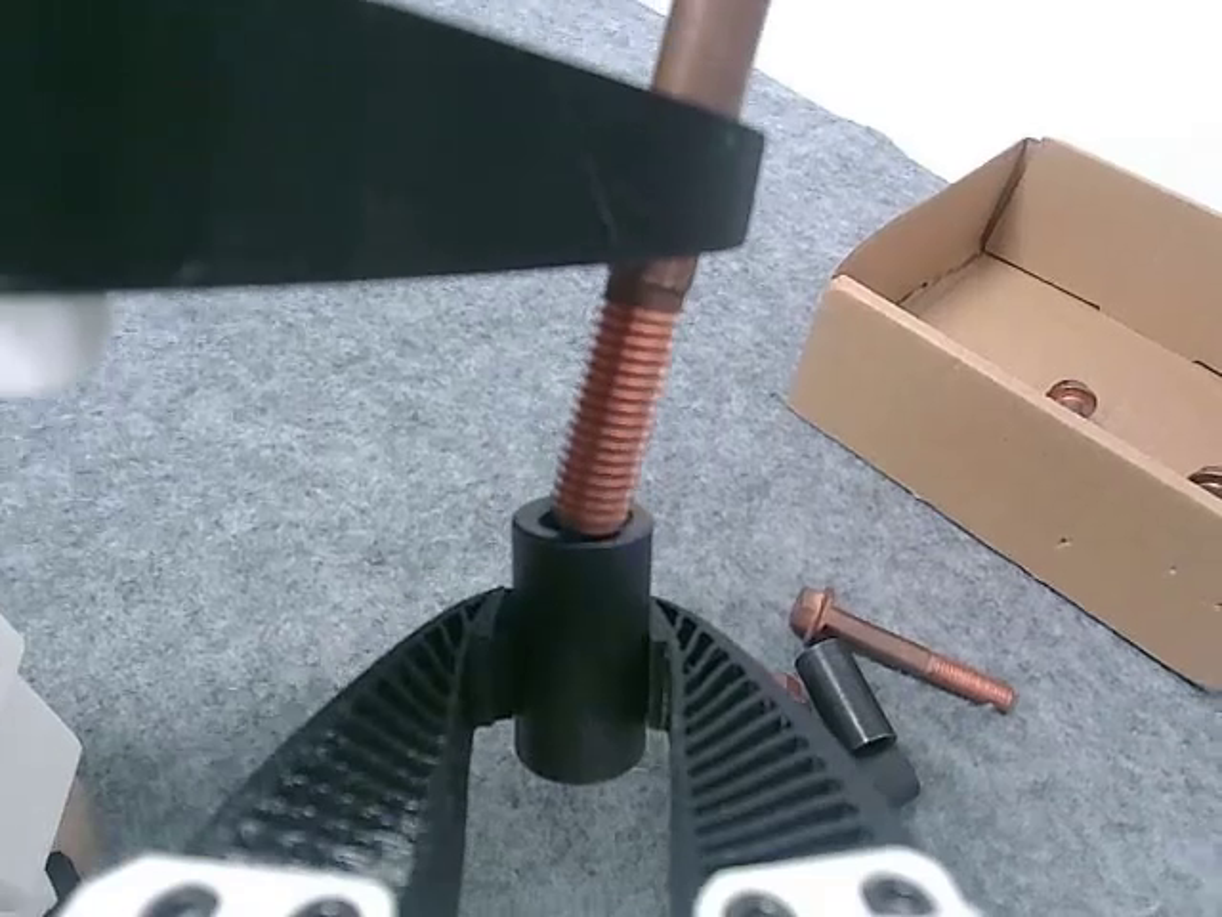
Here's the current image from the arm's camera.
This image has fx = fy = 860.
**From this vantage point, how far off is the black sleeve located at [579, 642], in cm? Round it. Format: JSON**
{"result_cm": 12}

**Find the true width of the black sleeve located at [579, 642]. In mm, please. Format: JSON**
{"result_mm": 22}

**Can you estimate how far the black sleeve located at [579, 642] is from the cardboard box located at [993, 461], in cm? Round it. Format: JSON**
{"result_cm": 24}

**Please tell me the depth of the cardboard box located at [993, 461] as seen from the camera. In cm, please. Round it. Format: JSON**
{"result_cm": 31}

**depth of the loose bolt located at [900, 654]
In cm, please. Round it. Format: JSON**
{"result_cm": 28}

